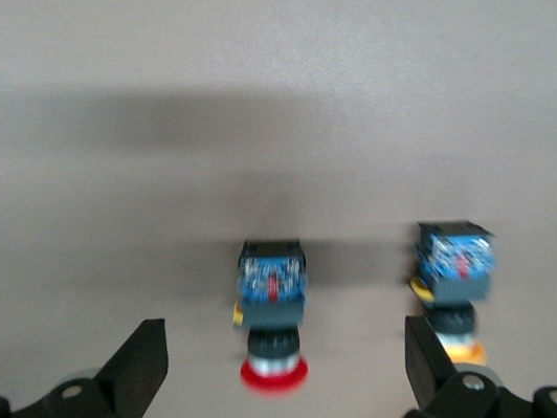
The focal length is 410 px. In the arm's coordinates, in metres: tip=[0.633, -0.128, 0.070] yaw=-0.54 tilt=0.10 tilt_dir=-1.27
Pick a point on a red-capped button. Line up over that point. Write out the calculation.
Red-capped button: at (272, 317)
Going straight down, the gripper lands at: (283, 277)
Offset right in the image ≈ -0.006 m
Offset up in the image ≈ -0.021 m
Image right, in the arm's axes = (cos(yaw), sin(yaw)) = (cos(-0.54), sin(-0.54)) = (0.858, -0.514)
Image up, in the arm's axes = (-sin(yaw), cos(yaw)) = (0.514, 0.858)
Move = offset right × image right + offset up × image up = -0.006 × (0.858, -0.514) + (-0.021) × (0.514, 0.858) = (-0.016, -0.015) m
Goal = tip + move = (0.633, -0.128) + (-0.016, -0.015) = (0.617, -0.143) m
Distance to move = √((-0.016)² + (-0.015)²) = 0.022 m
Lined up before the move (within 0.02 m)? 0.022 ≥ 0.02, so no
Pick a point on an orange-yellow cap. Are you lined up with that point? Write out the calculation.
Orange-yellow cap: at (465, 353)
Going straight down, the gripper lands at: (283, 277)
Offset right in the image ≈ 0.098 m
Offset up in the image ≈ -0.049 m
Image right, in the arm's axes = (cos(yaw), sin(yaw)) = (cos(-0.54), sin(-0.54)) = (0.858, -0.514)
Image up, in the arm's axes = (-sin(yaw), cos(yaw)) = (0.514, 0.858)
Move = offset right × image right + offset up × image up = 0.098 × (0.858, -0.514) + (-0.049) × (0.514, 0.858) = (0.059, -0.092) m
Goal = tip + move = (0.633, -0.128) + (0.059, -0.092) = (0.692, -0.220) m
Distance to move = √(0.059² + (-0.092)²) = 0.109 m
Lined up (within 0.02 m)? 0.109 ≥ 0.02, so no
